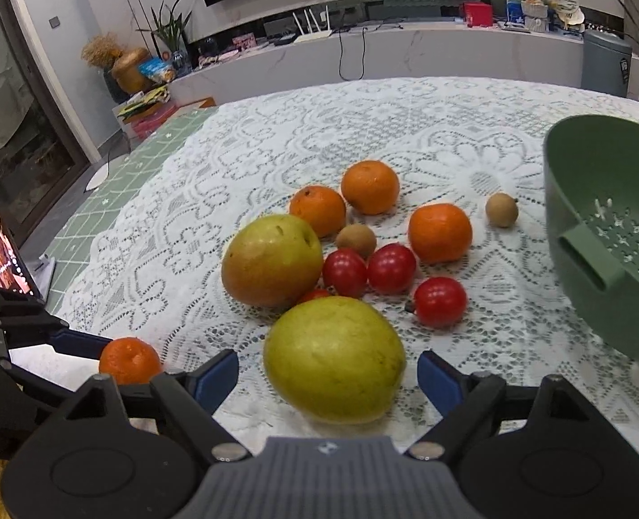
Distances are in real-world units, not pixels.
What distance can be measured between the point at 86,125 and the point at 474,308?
9.677 feet

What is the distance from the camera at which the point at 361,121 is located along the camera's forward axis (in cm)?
40.3

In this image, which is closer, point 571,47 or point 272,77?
point 571,47

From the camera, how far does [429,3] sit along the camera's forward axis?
1.345 m

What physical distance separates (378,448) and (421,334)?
146 millimetres

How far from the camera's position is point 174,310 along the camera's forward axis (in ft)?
0.841

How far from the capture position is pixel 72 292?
32.3 cm

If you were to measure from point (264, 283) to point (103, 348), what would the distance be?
0.436 feet

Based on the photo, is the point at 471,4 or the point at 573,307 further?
the point at 471,4

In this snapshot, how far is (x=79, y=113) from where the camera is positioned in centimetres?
198.2

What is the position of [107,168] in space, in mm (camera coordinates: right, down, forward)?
(-957, -422, 1257)

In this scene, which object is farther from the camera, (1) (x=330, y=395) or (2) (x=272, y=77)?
(2) (x=272, y=77)

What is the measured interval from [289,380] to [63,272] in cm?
41.0

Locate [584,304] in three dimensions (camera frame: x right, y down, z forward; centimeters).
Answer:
(13.9, 2.2, 13.5)

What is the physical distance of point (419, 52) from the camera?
134.8cm

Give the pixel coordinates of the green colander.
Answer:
(621, 261)

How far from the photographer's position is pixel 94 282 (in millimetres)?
322

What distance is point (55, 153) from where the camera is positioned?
2.049m
